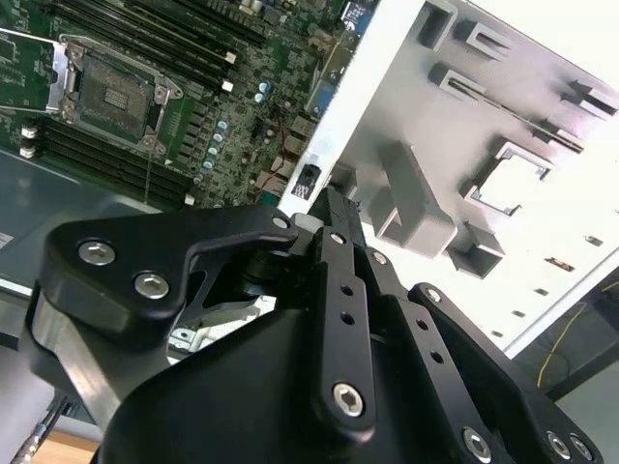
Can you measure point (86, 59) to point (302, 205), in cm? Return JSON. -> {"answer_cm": 24.0}
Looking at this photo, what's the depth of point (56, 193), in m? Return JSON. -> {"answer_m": 0.338}
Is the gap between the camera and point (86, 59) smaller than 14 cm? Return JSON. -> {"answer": false}
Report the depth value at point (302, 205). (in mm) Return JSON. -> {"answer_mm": 206}
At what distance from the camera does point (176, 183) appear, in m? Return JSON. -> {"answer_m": 0.365}
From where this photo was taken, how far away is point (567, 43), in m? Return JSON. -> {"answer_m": 0.307}
